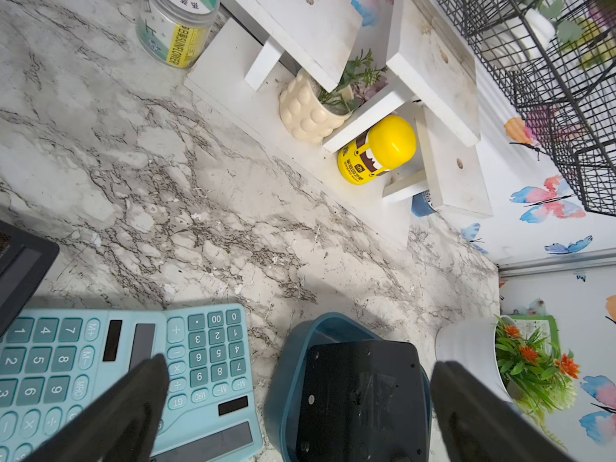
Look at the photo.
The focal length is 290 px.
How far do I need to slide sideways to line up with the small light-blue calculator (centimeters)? My estimate is 20.0 cm to the left.
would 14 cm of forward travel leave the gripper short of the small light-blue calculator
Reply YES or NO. NO.
